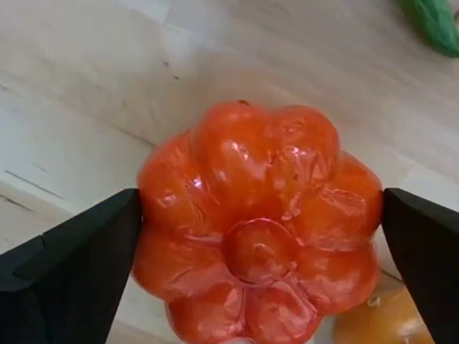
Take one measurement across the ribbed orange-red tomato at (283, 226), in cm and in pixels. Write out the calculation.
Physical span ≈ 6.3 cm
Opposite edges: (144, 219), (374, 231)
Span in the image = sqrt((374 - 144)^2 + (231 - 219)^2) = 230 px
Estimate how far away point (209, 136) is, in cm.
9.9
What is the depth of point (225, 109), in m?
0.104
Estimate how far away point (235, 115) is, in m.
0.101
